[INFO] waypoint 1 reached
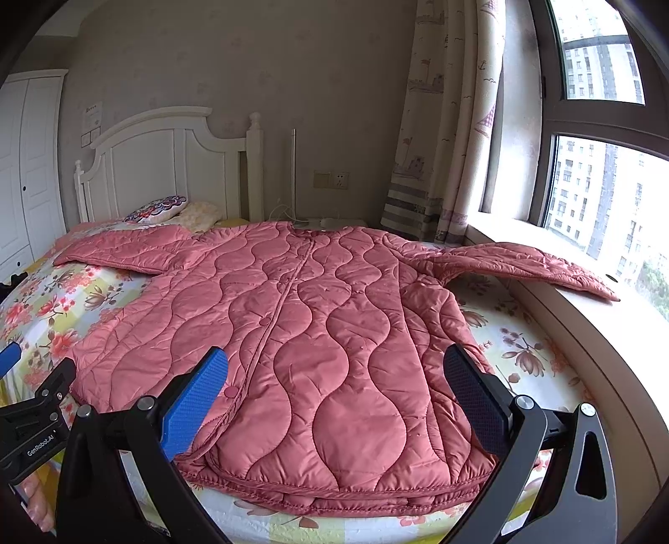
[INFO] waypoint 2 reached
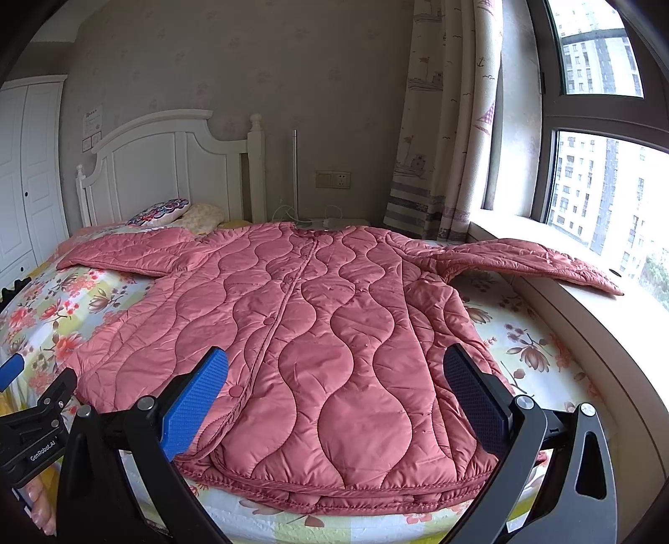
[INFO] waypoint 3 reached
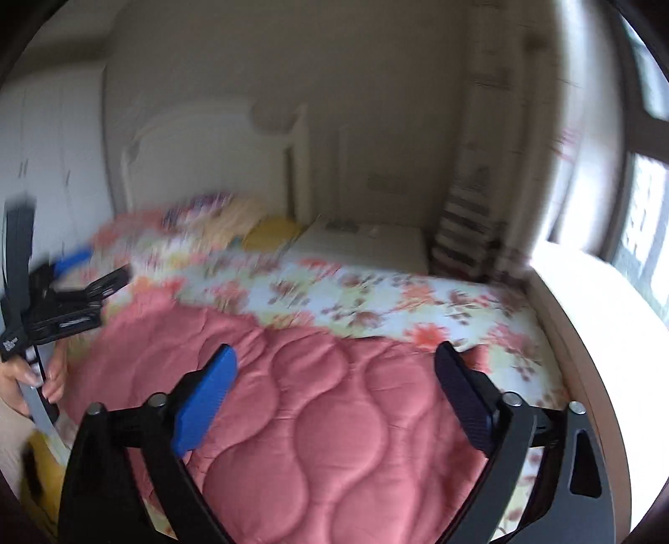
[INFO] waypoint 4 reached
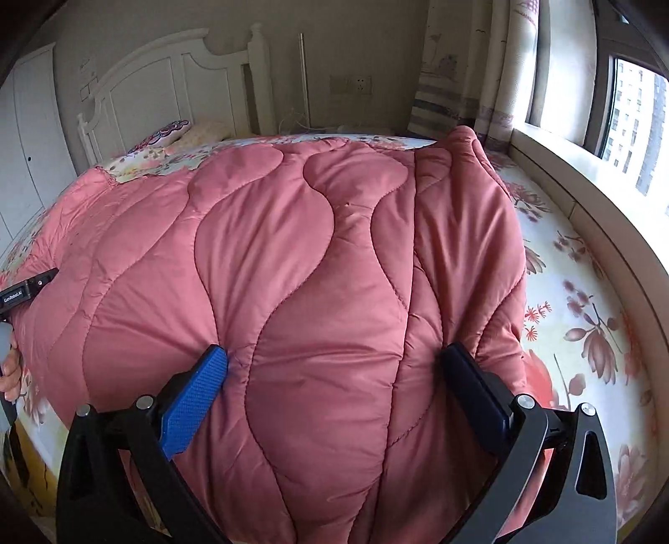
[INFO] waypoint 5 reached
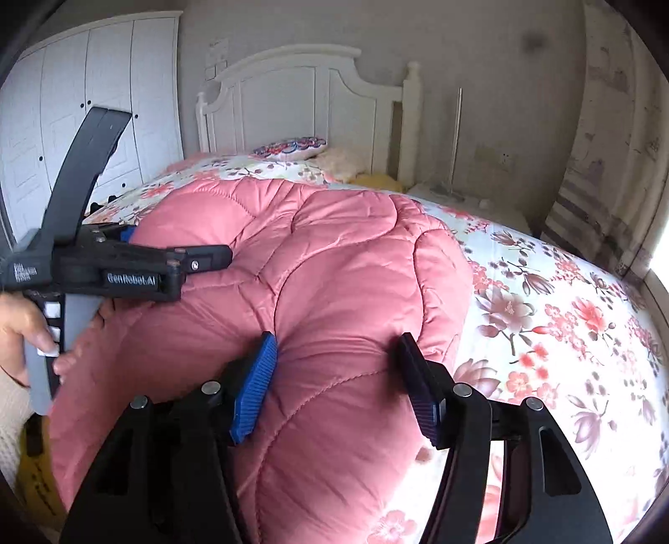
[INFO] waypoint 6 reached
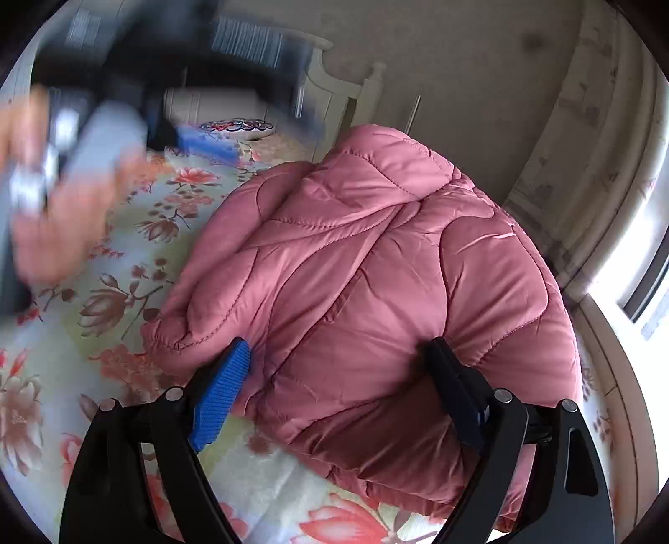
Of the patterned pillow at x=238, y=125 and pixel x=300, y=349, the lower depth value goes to pixel x=300, y=349.
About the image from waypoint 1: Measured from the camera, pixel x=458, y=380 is 0.091 meters away.
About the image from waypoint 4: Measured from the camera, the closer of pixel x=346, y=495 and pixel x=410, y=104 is pixel x=346, y=495.
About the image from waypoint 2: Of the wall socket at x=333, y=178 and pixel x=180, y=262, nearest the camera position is pixel x=180, y=262.
